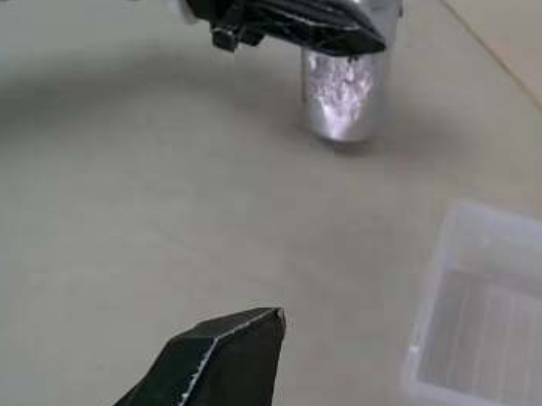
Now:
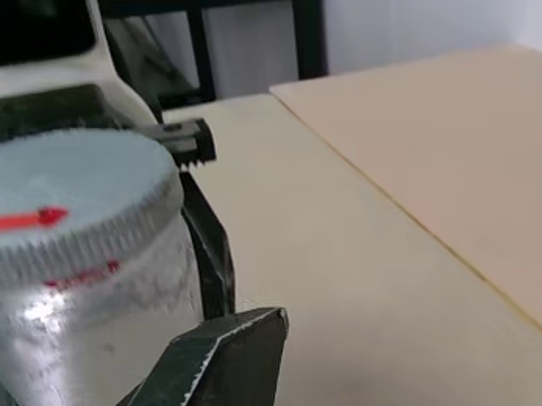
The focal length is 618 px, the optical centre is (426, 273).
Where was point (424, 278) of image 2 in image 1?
[448, 64]
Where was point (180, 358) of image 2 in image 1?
on the gripper
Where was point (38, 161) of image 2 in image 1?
out of view
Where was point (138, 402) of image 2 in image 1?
on the gripper
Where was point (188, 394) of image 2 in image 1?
on the gripper
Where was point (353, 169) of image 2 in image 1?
out of view
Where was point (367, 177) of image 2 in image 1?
out of view
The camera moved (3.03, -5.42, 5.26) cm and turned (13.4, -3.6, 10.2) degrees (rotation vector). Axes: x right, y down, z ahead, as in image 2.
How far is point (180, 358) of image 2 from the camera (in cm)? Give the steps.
In image 1: it moves with the camera, so can't triangulate
Depth by eye ≈ 7.2 cm
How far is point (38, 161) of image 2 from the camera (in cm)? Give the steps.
In image 1: out of view, so can't triangulate
Depth by eye ≈ 12.6 cm
